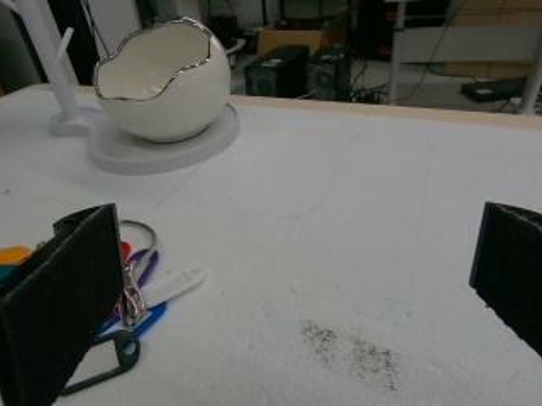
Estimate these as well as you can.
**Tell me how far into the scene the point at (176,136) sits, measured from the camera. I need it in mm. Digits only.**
357

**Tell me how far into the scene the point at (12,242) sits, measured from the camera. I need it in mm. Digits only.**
282

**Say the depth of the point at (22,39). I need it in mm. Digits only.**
1747

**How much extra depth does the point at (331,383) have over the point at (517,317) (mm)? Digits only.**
98

